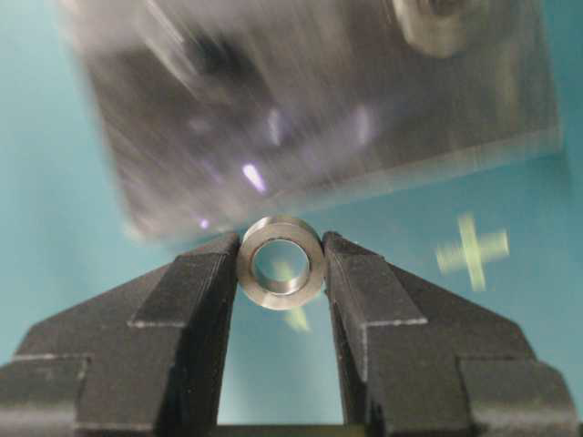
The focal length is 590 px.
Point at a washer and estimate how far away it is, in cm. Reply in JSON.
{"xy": [270, 293], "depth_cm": 16.1}
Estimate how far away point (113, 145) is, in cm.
20.9
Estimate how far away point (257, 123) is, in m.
0.205
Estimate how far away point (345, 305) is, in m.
0.122
